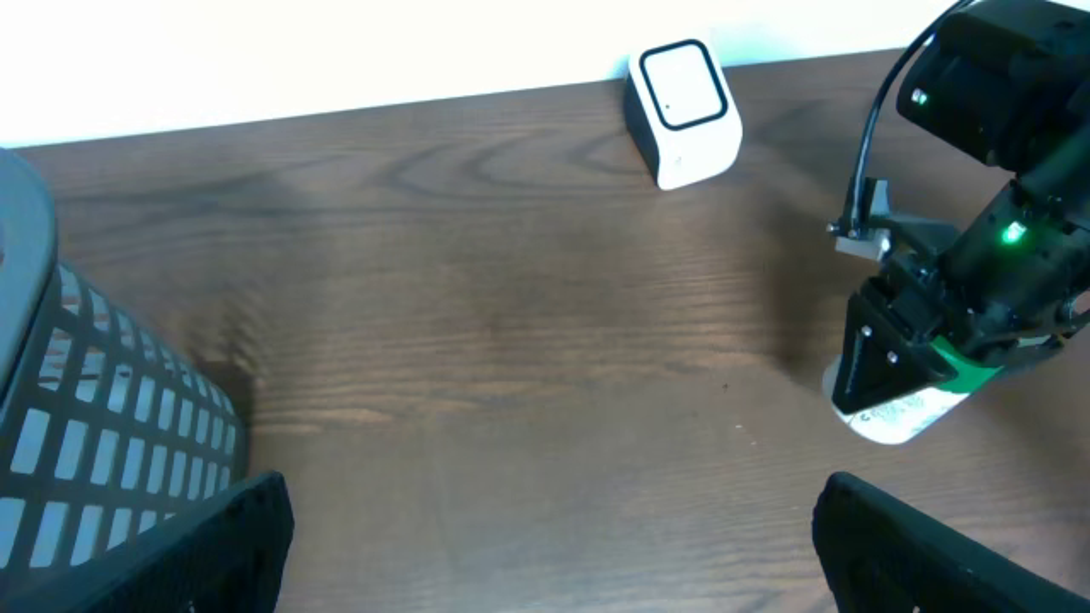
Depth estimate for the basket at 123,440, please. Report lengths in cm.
The camera is 28.8 cm from the basket at 123,440.
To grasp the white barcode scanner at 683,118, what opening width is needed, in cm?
roughly 10.0 cm
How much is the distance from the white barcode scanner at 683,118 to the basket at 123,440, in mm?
roughly 491 mm
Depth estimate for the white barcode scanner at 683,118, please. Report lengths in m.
Estimated at 0.524 m.
